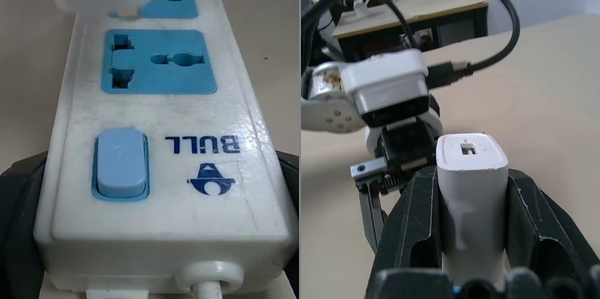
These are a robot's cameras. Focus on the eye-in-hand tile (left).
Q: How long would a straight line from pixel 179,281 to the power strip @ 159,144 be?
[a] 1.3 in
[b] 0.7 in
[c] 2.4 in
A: a
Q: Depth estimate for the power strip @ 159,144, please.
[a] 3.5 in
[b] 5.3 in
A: a
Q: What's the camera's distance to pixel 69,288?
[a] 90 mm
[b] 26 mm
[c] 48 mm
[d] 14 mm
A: a
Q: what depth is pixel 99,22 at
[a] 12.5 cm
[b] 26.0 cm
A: a
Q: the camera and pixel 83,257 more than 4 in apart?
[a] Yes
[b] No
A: b
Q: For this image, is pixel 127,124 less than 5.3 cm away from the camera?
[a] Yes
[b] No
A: b
